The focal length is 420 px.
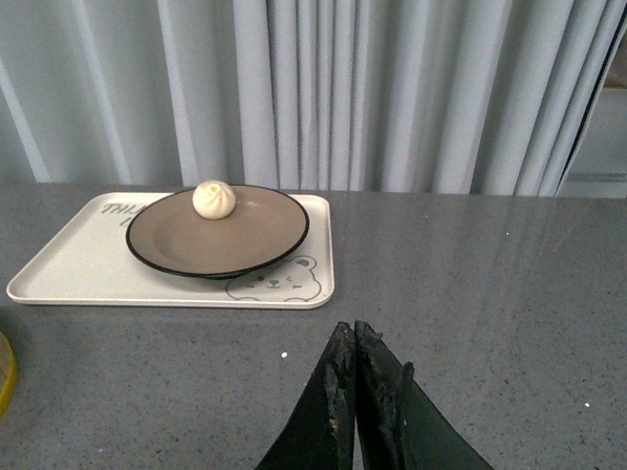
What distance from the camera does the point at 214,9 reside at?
59.4 centimetres

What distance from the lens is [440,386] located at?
14.49 inches

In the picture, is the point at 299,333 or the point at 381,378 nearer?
the point at 381,378

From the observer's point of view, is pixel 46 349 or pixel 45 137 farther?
pixel 45 137

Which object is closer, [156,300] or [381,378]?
[381,378]

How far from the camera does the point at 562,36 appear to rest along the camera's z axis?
0.58 m

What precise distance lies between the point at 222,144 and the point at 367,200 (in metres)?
0.26

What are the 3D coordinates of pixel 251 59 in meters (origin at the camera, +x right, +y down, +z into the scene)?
(-0.090, -0.253, 0.600)

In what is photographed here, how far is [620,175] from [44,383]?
877 mm

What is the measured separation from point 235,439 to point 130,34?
58.1 cm

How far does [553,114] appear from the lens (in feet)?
2.09

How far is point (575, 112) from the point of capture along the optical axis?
635 millimetres

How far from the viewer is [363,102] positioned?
24.96 inches

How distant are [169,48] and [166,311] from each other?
1.241 ft

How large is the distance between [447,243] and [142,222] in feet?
1.34

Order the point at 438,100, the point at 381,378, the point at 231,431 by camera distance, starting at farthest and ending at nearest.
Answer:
1. the point at 438,100
2. the point at 231,431
3. the point at 381,378

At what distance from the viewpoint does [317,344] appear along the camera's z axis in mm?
406

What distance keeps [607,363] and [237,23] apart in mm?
597

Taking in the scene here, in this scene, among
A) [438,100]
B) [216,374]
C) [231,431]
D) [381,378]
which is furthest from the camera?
[438,100]

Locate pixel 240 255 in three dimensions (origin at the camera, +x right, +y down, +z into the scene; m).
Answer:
(-0.089, 0.025, 0.510)

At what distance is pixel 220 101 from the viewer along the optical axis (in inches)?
26.15

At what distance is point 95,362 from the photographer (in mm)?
385

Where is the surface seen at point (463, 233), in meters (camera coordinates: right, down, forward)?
(0.219, -0.002, 0.610)
